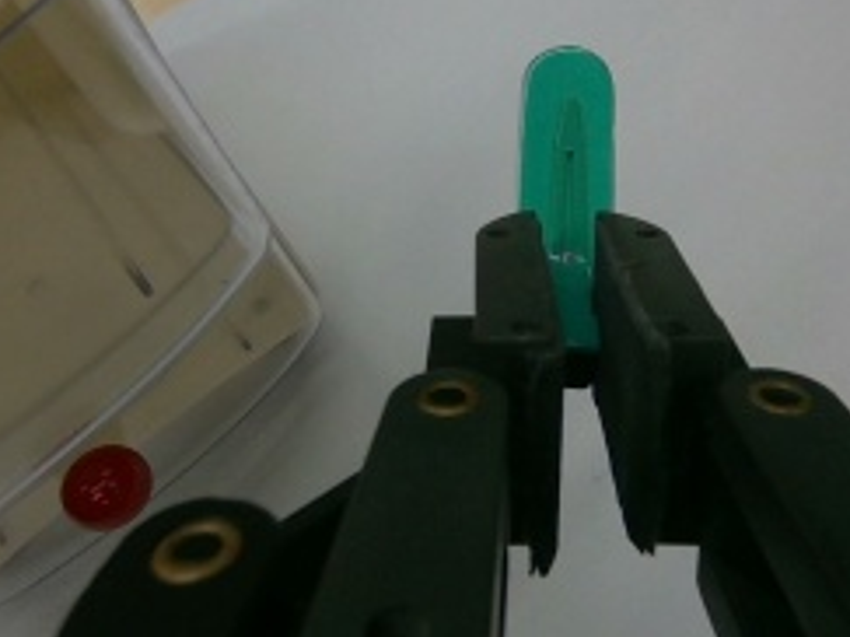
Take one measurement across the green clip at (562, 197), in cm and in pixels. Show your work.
Actual span ≈ 1.5 cm
Edges: (522, 197), (610, 197)
Span in the image = 610 − 522 = 88 px
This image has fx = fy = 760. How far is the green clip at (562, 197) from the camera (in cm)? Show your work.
Depth = focal length × actual span ÷ span in the image = 760 × 1.5 ÷ 88 = 13.0 cm
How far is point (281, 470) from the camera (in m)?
0.21
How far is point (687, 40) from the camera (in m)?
0.29
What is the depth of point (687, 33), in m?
0.29
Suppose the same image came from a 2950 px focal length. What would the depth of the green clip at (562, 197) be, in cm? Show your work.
Depth = focal length × actual span ÷ span in the image = 2950 × 1.5 ÷ 88 = 50.3 cm
